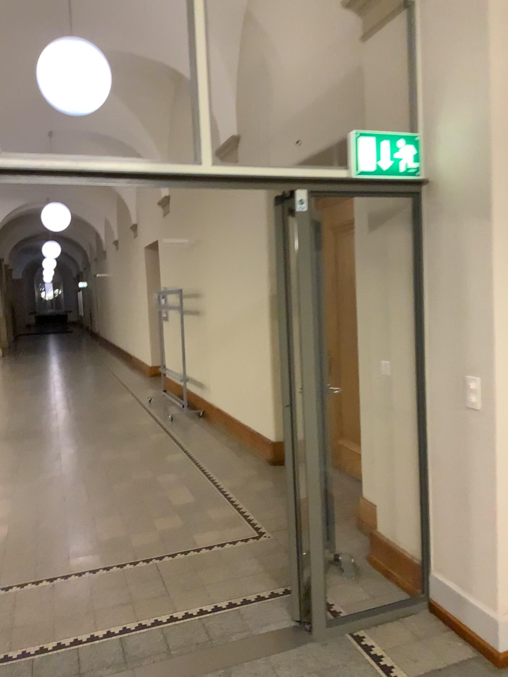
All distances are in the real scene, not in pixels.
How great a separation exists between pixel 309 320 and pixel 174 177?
0.86m

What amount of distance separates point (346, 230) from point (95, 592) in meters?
2.71

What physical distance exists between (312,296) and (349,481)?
3.11 ft

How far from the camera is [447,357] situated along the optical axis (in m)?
2.62

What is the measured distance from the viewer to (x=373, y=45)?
9.80ft

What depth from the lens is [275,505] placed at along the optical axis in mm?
4285

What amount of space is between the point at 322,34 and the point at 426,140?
68.3 inches

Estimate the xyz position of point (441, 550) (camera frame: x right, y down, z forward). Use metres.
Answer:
(0.93, 1.08, 2.76)

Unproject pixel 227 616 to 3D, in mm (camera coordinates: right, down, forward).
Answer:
(-130, 1463, 2877)

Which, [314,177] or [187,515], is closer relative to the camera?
[314,177]

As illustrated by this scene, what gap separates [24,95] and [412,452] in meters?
2.41

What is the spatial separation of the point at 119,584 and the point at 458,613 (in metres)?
1.84

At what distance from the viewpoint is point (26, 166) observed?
2092mm

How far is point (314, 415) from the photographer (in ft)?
8.49

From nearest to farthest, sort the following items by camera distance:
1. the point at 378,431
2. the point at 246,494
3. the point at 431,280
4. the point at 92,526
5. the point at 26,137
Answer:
the point at 26,137
the point at 431,280
the point at 378,431
the point at 92,526
the point at 246,494

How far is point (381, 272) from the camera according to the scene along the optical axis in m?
3.06

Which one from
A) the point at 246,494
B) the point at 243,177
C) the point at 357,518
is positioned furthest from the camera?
the point at 246,494

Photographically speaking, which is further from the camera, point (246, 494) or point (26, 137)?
point (246, 494)

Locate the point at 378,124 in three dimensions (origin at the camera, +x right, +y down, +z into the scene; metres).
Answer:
(0.67, -1.10, 2.99)

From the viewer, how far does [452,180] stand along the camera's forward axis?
2486 mm

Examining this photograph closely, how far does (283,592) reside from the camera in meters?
3.07

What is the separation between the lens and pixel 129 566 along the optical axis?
11.3 feet

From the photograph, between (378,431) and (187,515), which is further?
(187,515)
